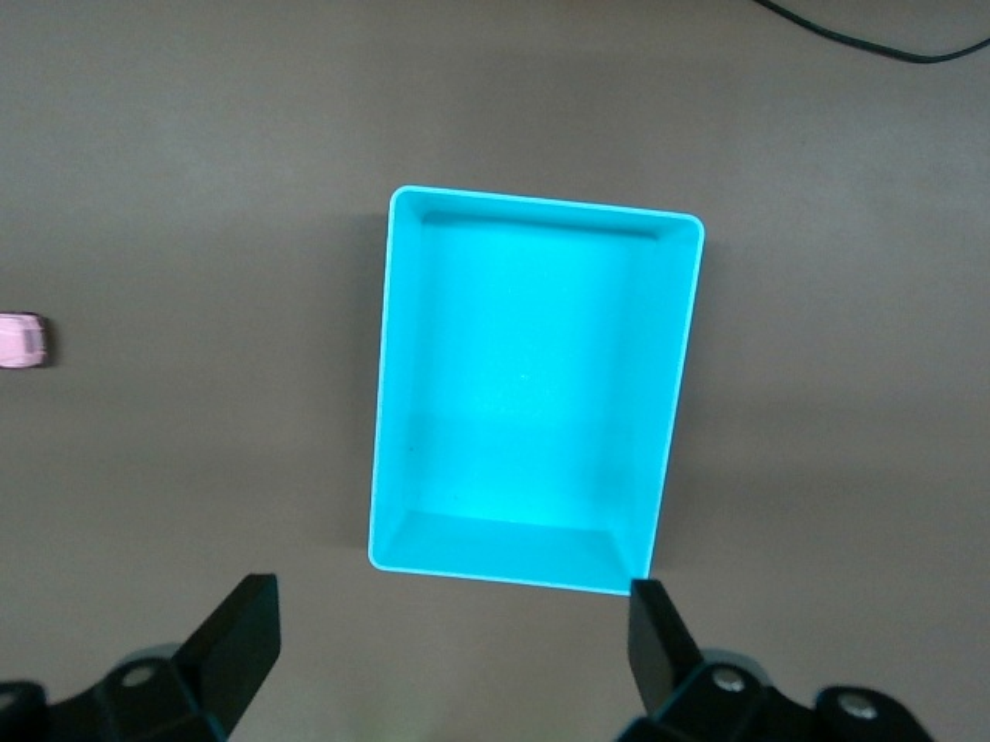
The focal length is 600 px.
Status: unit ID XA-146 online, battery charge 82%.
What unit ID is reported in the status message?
The reported unit ID is XA-146.
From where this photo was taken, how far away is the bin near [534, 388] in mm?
575
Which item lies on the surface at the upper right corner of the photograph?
A thin dark cable
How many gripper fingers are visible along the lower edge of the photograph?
Two
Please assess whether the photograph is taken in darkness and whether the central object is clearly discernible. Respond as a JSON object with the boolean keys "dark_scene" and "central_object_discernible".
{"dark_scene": false, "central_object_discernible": true}
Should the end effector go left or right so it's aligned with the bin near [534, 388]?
right
